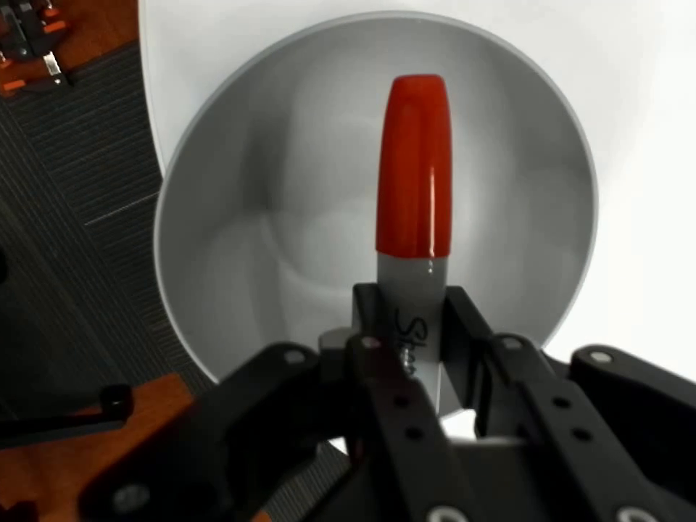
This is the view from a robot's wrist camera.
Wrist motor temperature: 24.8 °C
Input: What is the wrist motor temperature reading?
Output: 24.8 °C
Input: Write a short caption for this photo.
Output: A black gripper holds a red-capped marker over an empty grey bowl.
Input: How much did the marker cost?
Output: The photo doesn't show what the marker cost, so I can't tell.
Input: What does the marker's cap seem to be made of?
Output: Shiny plastic
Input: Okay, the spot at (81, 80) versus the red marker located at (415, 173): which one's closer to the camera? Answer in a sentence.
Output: Of the two, the spot at (81, 80) and the red marker located at (415, 173), the one nearest the camera is the red marker located at (415, 173).
